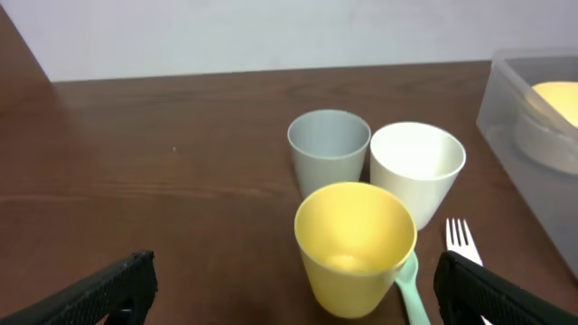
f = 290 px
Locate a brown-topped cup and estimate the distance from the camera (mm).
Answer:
I can't answer that: there isn't a brown-topped cup in the photo.
What's the range from the camera to the yellow cup near 355,239?
Answer:
About 246 mm
